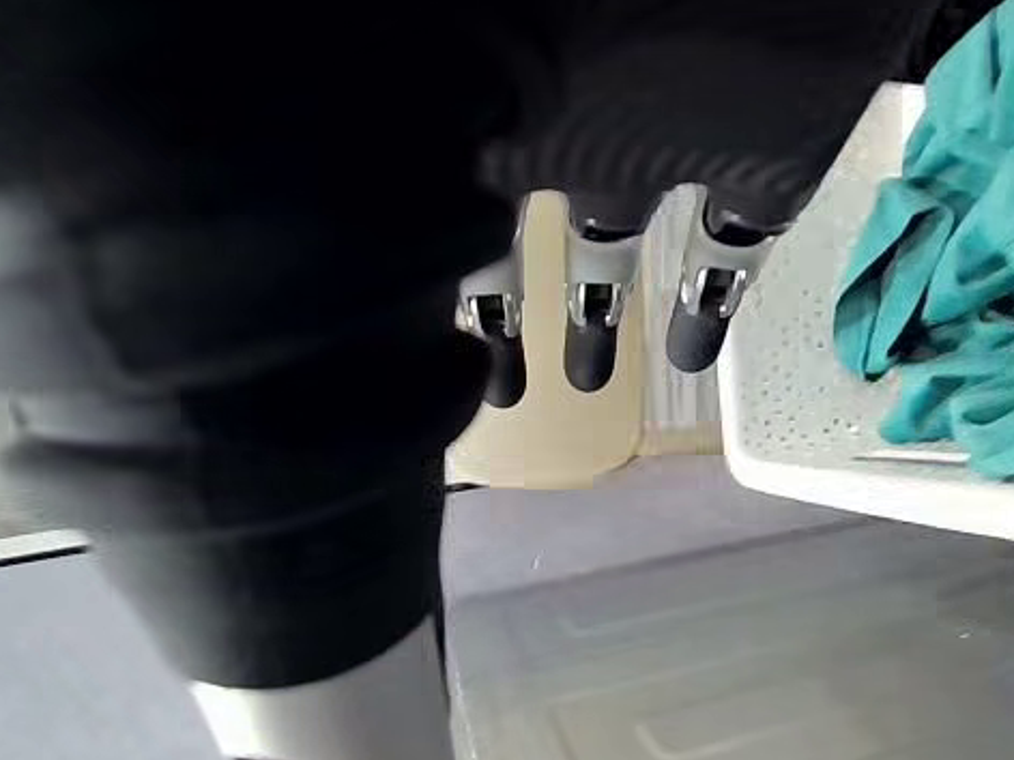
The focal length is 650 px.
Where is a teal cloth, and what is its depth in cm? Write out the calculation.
Pixel: (972, 288)
Endpoints: (964, 448), (976, 25)
Size in pixels = √((976 − 964)² + (448 − 25)²) = 423 px
Real size ≈ 20.0 cm
Distance = focal length × real size ÷ size in pixels = 650 × 20.0 ÷ 423 = 30.7 cm
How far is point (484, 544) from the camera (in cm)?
67.6
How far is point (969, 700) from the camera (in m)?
0.389
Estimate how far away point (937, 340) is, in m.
0.357
